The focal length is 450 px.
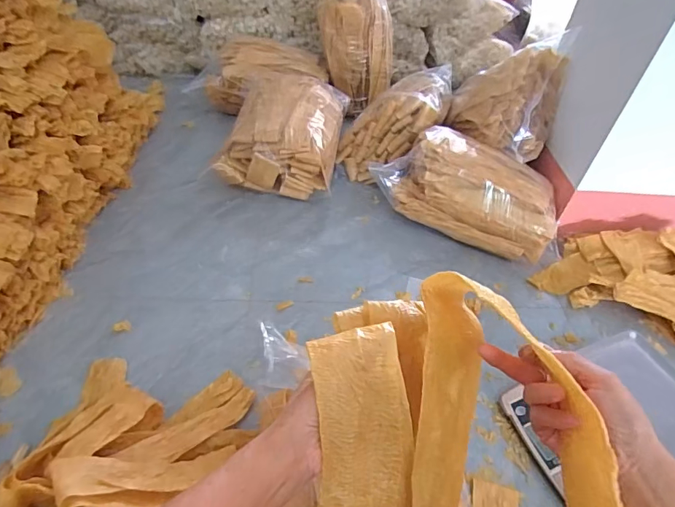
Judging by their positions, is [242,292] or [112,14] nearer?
[242,292]

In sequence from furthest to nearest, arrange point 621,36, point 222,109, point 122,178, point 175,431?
point 222,109 > point 122,178 > point 621,36 > point 175,431

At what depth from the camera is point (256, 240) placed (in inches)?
46.40

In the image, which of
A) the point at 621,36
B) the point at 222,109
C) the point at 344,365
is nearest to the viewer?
the point at 344,365

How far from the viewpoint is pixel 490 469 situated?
2.622 ft

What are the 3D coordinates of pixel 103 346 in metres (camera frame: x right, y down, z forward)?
(-0.495, 0.197, 0.928)

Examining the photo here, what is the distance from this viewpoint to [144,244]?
3.803ft

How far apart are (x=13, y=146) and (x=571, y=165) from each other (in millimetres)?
1332

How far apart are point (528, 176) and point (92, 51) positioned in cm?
118.9

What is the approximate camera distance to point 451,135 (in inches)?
48.46

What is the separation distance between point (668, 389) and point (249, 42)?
1.519 meters

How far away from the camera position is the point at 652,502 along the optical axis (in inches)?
11.49

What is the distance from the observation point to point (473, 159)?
1.163 metres

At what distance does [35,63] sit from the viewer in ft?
3.418

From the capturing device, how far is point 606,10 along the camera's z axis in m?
1.125

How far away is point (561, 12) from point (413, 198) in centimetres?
86.5

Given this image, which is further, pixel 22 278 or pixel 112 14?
pixel 112 14

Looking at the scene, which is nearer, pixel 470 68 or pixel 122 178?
pixel 122 178

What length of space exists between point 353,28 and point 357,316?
50.85 inches

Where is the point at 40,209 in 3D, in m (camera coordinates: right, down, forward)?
(-0.646, -0.093, 0.978)

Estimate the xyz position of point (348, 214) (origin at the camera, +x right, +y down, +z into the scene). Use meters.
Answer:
(0.030, -0.108, 1.310)

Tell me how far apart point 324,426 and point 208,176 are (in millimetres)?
1052

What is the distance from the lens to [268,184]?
1275mm
